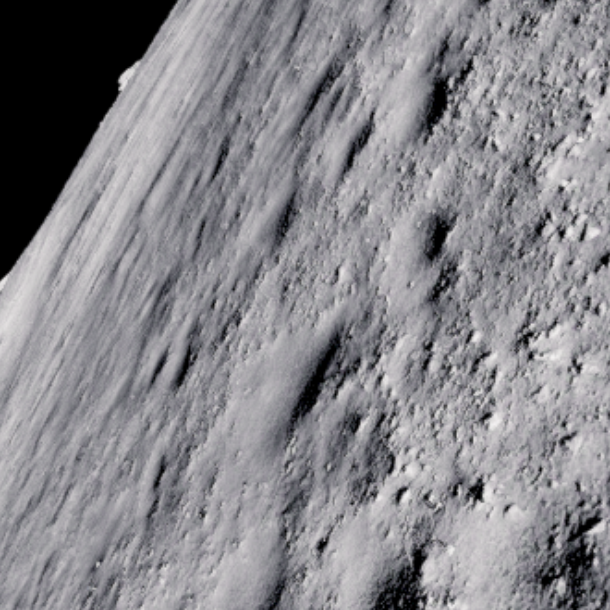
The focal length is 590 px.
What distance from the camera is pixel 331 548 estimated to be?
3.43m

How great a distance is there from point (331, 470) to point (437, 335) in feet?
3.65

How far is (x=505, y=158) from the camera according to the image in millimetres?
3791

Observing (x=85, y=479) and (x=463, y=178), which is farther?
(x=85, y=479)

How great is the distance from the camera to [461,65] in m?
4.77

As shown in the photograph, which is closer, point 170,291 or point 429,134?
point 429,134

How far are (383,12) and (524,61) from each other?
301 cm

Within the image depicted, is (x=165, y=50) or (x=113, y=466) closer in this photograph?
(x=113, y=466)

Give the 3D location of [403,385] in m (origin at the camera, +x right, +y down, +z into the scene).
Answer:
(0.60, 0.51, 3.58)

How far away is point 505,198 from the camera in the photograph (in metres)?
3.61

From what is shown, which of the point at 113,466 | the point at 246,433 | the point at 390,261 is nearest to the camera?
the point at 390,261

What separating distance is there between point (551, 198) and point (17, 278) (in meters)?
35.4

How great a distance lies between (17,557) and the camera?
35.0 feet

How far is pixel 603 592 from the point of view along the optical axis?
2082 millimetres

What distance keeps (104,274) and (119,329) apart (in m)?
5.08

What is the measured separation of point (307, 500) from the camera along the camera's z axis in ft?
12.6

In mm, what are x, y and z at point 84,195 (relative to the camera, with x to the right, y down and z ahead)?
(-10985, -5233, 30181)

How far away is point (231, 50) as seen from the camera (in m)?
14.1

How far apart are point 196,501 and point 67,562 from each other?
156 inches

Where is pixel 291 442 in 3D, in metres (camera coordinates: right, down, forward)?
(-0.11, 1.05, 4.36)

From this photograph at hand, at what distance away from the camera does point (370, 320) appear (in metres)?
4.21

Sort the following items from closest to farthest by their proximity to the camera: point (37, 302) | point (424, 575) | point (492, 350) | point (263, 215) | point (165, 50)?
point (424, 575), point (492, 350), point (263, 215), point (37, 302), point (165, 50)

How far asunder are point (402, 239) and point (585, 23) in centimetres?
161
